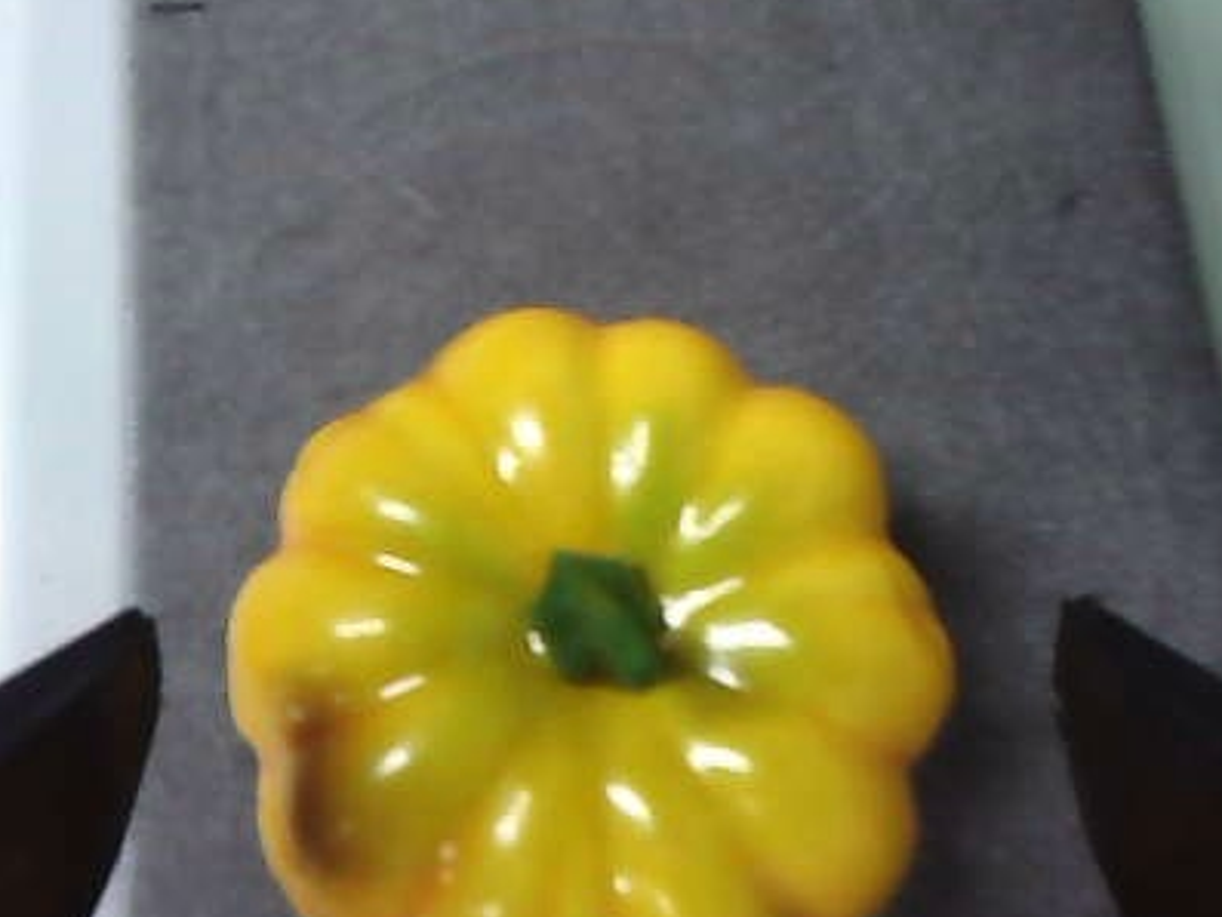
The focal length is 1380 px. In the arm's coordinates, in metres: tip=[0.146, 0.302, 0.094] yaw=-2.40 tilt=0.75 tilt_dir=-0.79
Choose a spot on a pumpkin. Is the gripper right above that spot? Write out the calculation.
Pumpkin: at (589, 663)
Spot straight below the gripper: (617, 651)
Gap right in the picture ≈ -0.004 m
Gap up in the picture ≈ -0.001 m
Picture right, in the arm's axes = (cos(yaw), sin(yaw)) = (cos(-2.40), sin(-2.40)) = (-0.737, -0.675)
Picture up, in the arm's axes = (-sin(yaw), cos(yaw)) = (0.675, -0.737)
Move = gap right × picture right + gap up × picture up = -0.004 × (-0.737, -0.675) + (-0.001) × (0.675, -0.737) = (0.002, 0.003) m
Goal = tip + move = (0.146, 0.302) + (0.002, 0.003) = (0.148, 0.305) m
Length of the move = √(0.002² + 0.003²) = 0.004 m
Lined up (within 0.02 m)? 0.004 < 0.02, so yes
